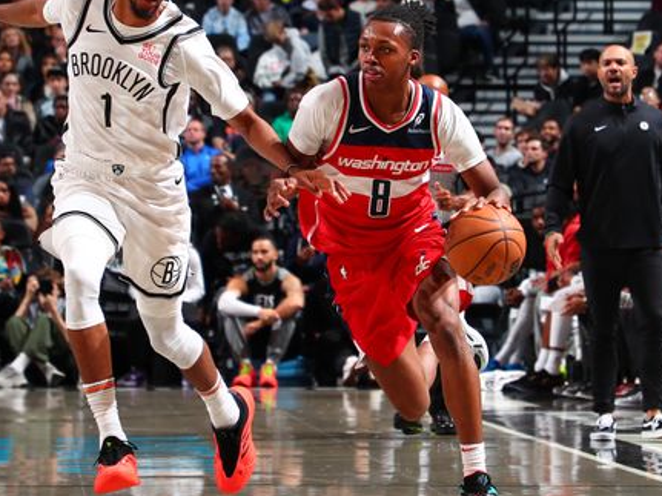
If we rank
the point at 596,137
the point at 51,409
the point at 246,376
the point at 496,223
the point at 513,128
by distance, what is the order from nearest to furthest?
the point at 496,223, the point at 596,137, the point at 51,409, the point at 246,376, the point at 513,128

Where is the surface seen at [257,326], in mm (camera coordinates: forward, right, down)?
(14143, -567, 602)

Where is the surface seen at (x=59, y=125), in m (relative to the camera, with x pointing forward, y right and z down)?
(16.43, -2.44, -1.10)

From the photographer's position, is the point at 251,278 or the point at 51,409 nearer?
the point at 51,409

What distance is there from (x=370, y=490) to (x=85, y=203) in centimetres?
162

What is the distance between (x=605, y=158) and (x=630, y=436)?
4.68ft

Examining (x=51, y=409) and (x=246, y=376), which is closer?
(x=51, y=409)

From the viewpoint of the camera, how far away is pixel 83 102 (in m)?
6.59

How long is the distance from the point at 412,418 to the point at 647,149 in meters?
2.78

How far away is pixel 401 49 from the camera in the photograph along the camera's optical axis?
20.9 ft

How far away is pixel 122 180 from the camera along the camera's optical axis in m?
6.58

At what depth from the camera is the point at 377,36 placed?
250 inches

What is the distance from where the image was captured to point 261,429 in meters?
10.0

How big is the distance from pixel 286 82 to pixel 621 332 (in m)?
6.03

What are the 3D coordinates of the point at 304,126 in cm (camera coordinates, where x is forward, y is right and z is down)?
(663, -9, -44)

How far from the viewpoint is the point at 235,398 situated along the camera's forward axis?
702 cm

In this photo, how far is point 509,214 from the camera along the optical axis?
6480 mm

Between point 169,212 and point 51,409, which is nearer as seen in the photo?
point 169,212

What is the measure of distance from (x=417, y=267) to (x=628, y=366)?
6.05 metres

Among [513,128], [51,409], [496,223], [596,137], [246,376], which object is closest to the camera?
[496,223]

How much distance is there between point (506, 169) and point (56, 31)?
15.6 feet

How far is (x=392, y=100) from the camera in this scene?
655cm

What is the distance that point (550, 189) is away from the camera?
9638 millimetres
